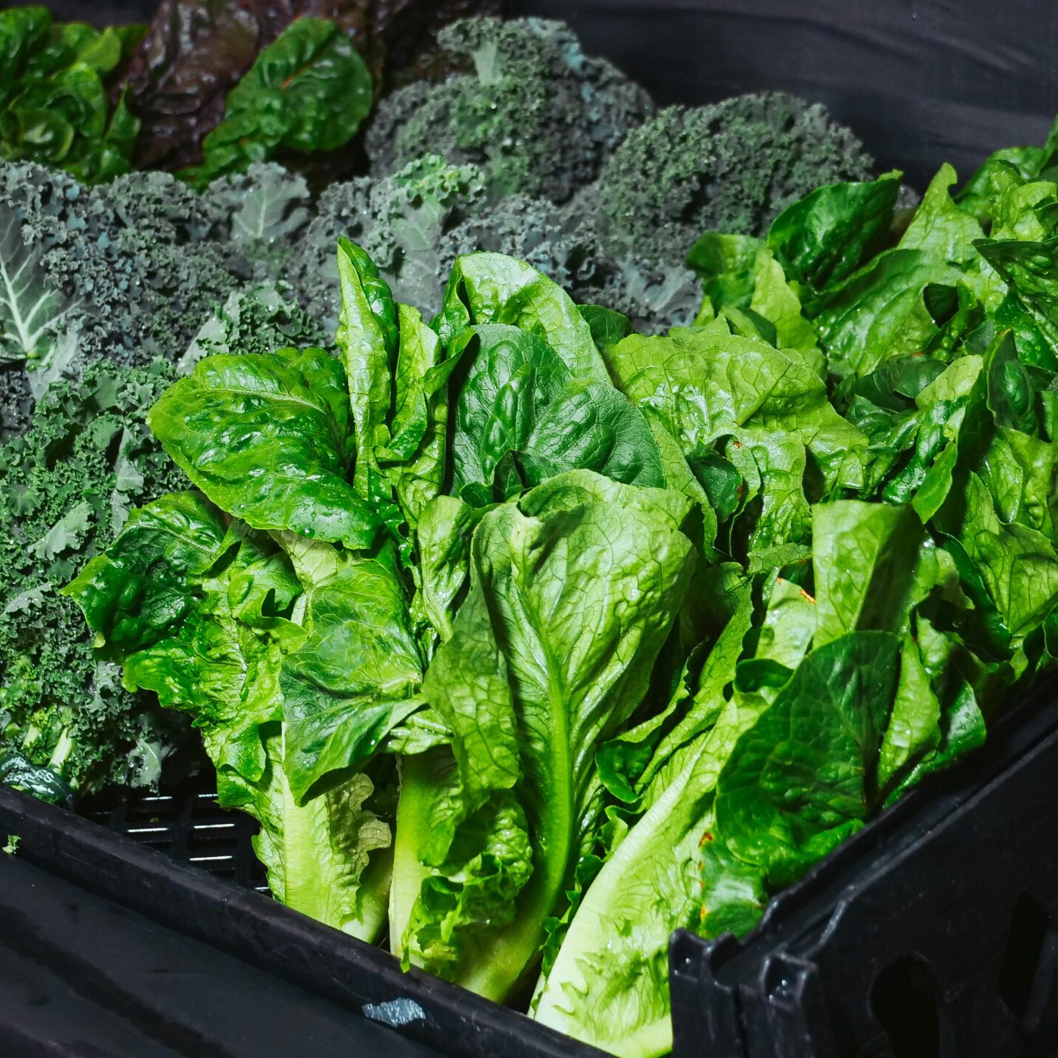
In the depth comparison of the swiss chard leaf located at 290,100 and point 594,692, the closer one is point 594,692.
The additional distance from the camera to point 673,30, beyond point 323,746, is two feet.
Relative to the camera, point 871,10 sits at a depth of four feet.
